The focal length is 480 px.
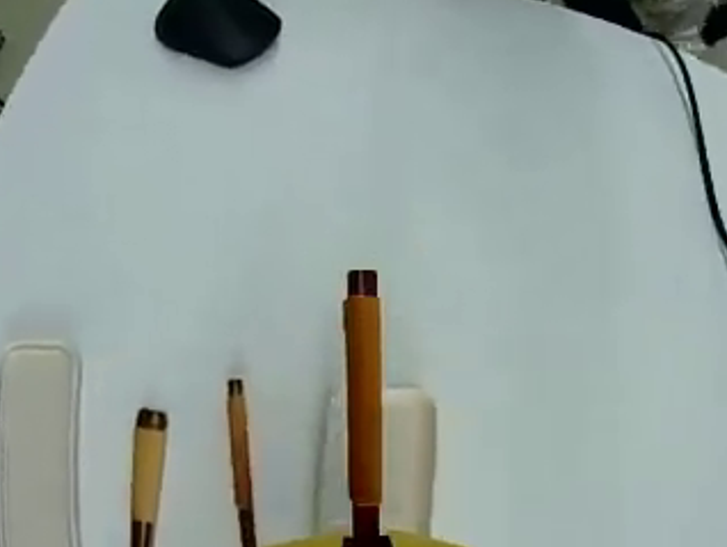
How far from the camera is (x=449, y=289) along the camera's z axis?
263 millimetres

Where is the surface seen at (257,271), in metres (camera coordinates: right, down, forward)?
(-0.057, -0.002, 0.255)

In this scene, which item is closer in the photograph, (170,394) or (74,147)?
(170,394)

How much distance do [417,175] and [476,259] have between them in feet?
0.208

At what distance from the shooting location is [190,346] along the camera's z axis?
0.771 ft

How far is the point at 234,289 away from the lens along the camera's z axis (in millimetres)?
250

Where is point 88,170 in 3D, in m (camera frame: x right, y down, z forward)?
(-0.174, -0.070, 0.269)

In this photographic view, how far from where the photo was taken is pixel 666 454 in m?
0.240

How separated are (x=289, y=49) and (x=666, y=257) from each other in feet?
1.001

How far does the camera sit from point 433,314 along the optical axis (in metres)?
0.257

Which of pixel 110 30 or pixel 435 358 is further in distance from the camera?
pixel 110 30

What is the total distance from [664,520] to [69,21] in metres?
0.582

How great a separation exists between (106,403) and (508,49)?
0.377 meters

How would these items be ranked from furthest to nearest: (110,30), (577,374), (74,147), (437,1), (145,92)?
(437,1) → (110,30) → (145,92) → (74,147) → (577,374)

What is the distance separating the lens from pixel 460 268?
26.9 cm

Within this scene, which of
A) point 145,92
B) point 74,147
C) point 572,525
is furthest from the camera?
point 145,92

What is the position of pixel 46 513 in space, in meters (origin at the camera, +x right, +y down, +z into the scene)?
(-0.166, 0.121, 0.189)

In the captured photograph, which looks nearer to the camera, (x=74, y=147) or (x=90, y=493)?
(x=90, y=493)

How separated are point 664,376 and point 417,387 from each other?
16.5cm

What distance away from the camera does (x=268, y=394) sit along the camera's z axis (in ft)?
0.757

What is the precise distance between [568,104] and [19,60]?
1.755 meters

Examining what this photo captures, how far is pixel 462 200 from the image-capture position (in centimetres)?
28.7

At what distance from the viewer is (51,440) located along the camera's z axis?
0.671 ft
